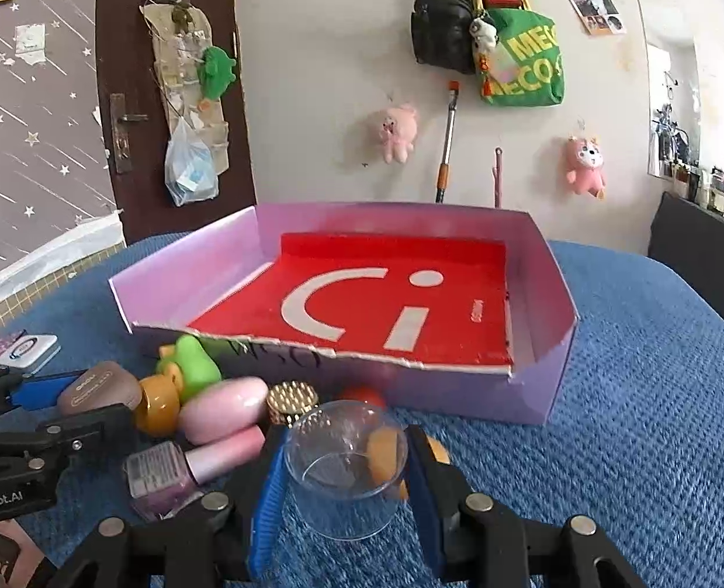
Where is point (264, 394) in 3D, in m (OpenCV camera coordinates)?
(-0.049, 0.050, 0.169)

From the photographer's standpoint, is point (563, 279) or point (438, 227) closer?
point (563, 279)

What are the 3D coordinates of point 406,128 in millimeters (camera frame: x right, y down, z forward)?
(173, -631, 1255)

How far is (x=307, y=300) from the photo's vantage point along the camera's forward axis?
32.6cm

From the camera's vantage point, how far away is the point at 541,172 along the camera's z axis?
1246mm

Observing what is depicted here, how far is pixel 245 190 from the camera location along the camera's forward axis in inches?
60.32

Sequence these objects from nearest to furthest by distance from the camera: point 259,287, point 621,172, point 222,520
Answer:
1. point 222,520
2. point 259,287
3. point 621,172

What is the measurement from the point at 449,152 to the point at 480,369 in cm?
130.5

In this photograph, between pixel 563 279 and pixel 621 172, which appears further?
pixel 621 172

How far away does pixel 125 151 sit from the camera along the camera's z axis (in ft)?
2.79

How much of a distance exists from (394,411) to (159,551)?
6.06 inches

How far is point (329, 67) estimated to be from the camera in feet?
4.20

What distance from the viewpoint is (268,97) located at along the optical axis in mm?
1393

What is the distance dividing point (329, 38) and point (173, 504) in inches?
63.08

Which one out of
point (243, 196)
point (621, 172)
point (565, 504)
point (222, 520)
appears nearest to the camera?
point (222, 520)

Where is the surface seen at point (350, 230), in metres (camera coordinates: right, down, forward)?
(-0.013, -0.071, 0.397)

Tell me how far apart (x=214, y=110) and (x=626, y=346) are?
4.698 feet

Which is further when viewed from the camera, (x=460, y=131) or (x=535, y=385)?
(x=460, y=131)

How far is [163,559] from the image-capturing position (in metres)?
0.05

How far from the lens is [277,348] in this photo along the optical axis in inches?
7.48

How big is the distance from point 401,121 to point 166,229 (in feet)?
3.02

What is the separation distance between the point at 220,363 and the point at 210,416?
0.233 ft

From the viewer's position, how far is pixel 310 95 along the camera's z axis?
4.447 ft
